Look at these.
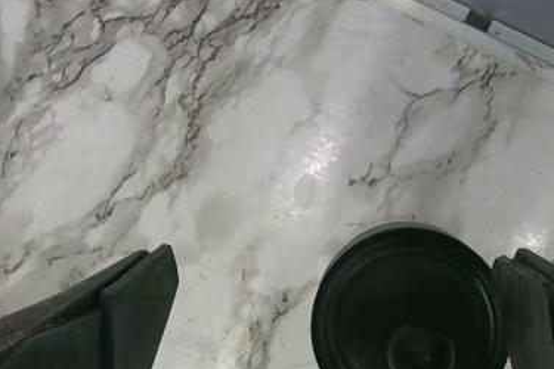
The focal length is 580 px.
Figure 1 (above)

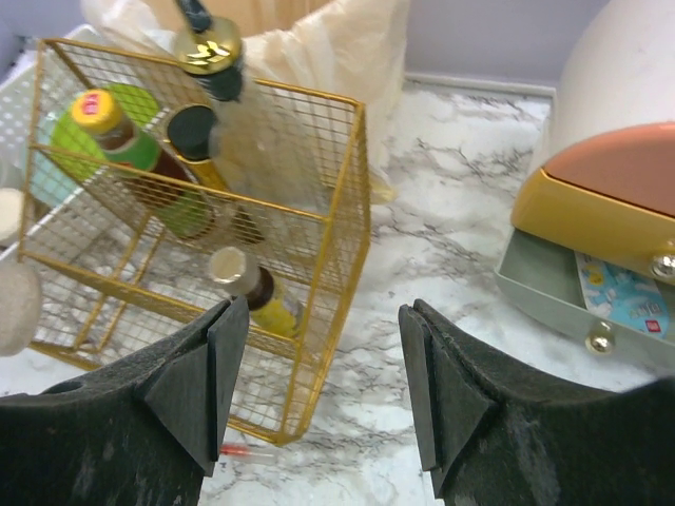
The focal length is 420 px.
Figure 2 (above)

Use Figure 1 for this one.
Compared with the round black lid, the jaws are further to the left in the image.
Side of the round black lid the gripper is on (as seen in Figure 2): right
